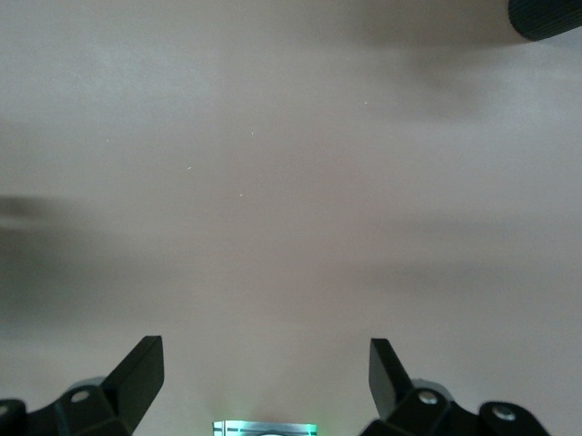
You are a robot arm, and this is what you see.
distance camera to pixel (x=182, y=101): 52 centimetres
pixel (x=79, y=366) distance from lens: 64 centimetres
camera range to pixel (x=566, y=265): 57 centimetres
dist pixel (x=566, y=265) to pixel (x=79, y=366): 86 centimetres
